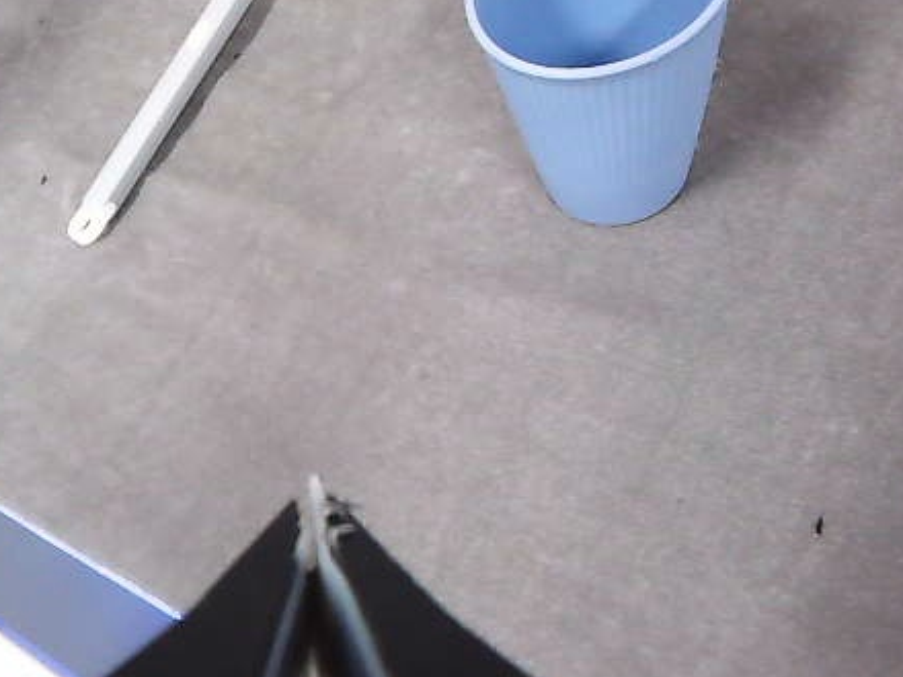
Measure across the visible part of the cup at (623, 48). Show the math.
True size: about 8.2 cm
Edge pixels: (465, 12), (715, 69)
Size in the image = sqrt((715 - 465)^2 + (69 - 12)^2) = 256 px
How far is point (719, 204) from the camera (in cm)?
36.1
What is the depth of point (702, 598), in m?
0.303
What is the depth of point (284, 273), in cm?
41.3
